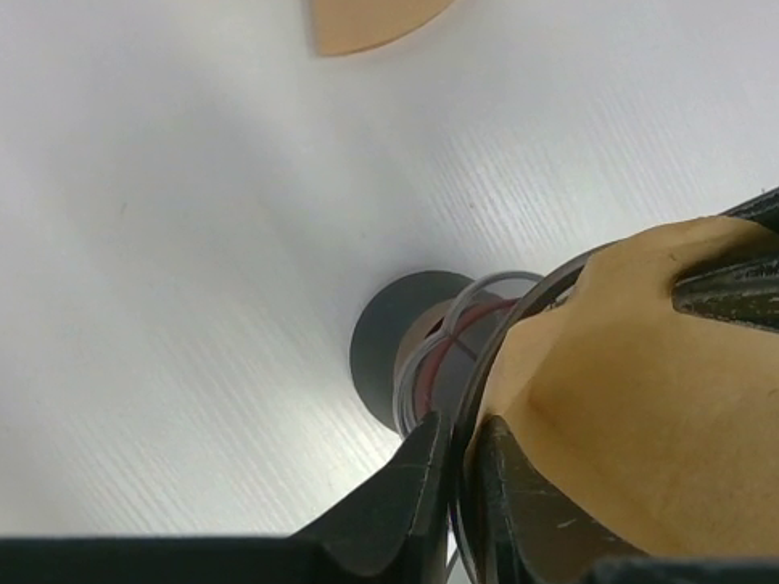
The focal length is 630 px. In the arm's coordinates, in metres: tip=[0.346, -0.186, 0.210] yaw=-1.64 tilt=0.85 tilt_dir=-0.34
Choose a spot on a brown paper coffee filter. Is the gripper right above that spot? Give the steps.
Brown paper coffee filter: at (692, 431)
Going straight down, the gripper lands at: (365, 367)
Gap right in the picture: about 0.069 m
Gap up in the picture: about -0.005 m
Picture right, in the arm's axes = (cos(yaw), sin(yaw)) = (cos(-1.64), sin(-1.64)) = (-0.069, -0.998)
Picture up, in the arm's axes = (-sin(yaw), cos(yaw)) = (0.998, -0.069)
Move = gap right * picture right + gap up * picture up = 0.069 * (-0.069, -0.998) + (-0.005) * (0.998, -0.069) = (-0.010, -0.069) m
Goal = tip + move = (0.346, -0.186) + (-0.010, -0.069) = (0.336, -0.255) m
Length of the move = sqrt((-0.010)^2 + (-0.069)^2) = 0.070 m
Lined up (within 0.02 m)? 0.070 >= 0.02, so no
